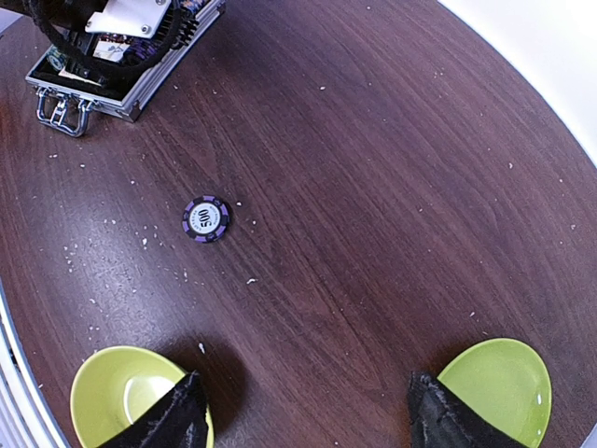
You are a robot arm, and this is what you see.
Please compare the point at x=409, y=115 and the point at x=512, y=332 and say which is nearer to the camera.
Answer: The point at x=512, y=332 is nearer.
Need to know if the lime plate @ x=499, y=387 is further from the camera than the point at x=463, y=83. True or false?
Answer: false
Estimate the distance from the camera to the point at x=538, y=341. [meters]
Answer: Approximately 0.241 m.
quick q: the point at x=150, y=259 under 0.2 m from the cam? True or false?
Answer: false
